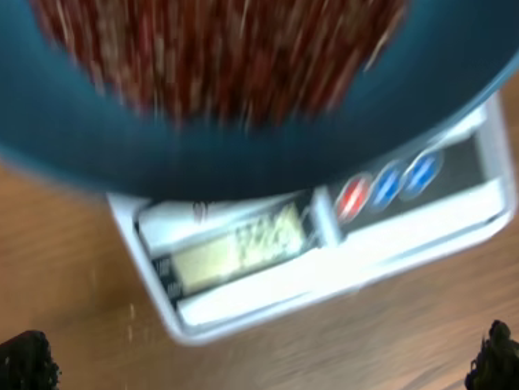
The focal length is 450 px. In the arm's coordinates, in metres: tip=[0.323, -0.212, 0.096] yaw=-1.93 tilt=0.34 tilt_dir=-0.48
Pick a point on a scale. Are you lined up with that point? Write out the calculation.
Scale: pixel (241, 261)
Spot straight below the gripper: (262, 258)
Gap right in the image ~ -0.008 m
Gap up in the image ~ -0.001 m
Image right, in the arm's axes = (cos(yaw), sin(yaw)) = (cos(-1.93), sin(-1.93)) = (-0.352, -0.936)
Image up, in the arm's axes = (-sin(yaw), cos(yaw)) = (0.936, -0.352)
Move = gap right * image right + gap up * image up = -0.008 * (-0.352, -0.936) + (-0.001) * (0.936, -0.352) = (0.002, 0.008) m
Target = tip + move = (0.323, -0.212) + (0.002, 0.008) = (0.325, -0.204) m
Length of the move = sqrt(0.002**2 + 0.008**2) = 0.008 m
Lined up (within 0.02 m)? 0.008 < 0.02, so yes
